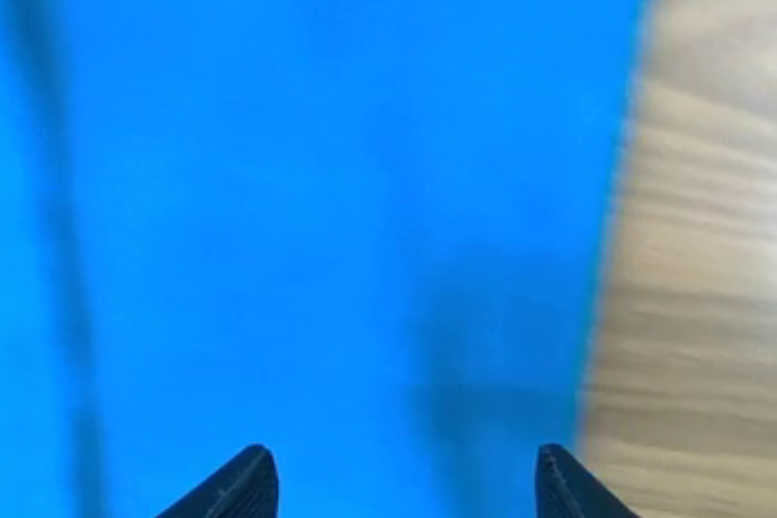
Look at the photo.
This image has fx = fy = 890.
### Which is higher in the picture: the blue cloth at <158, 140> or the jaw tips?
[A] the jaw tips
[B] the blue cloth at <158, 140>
B

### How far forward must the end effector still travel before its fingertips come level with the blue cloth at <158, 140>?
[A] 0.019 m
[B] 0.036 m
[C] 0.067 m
C

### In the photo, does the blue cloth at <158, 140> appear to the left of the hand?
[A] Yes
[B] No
A

